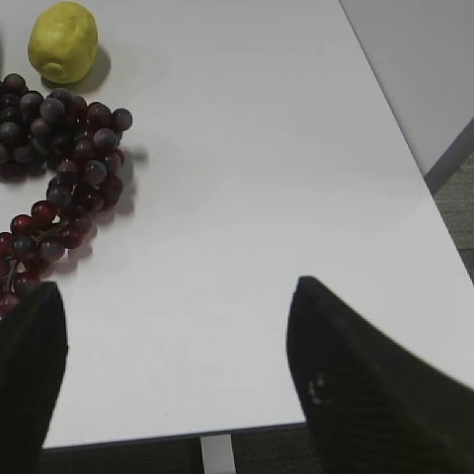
- Should the TCP slide left or right to align with the grape at pixel (52, 109)?
= left
- remaining gripper advance to the grape at pixel (52, 109)? I need it in inches.
= 12.9
